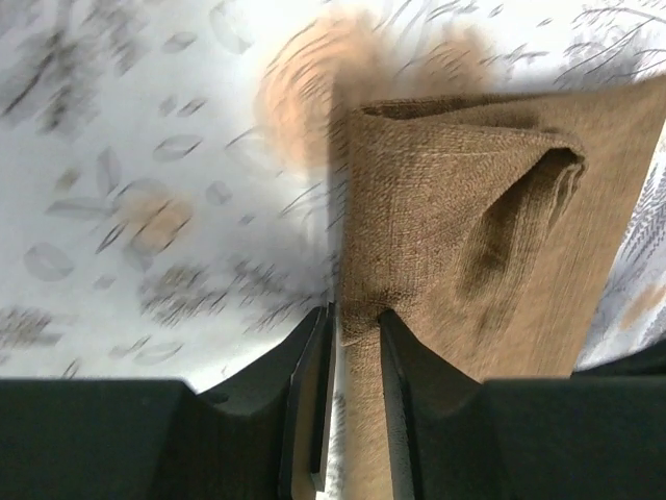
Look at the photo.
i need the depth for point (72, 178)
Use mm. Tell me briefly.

The camera is separated from point (72, 178) by 92 mm.

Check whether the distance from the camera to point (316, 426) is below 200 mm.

yes

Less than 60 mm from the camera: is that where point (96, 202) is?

no

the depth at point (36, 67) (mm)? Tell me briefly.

The distance from the camera to point (36, 67) is 81 mm.

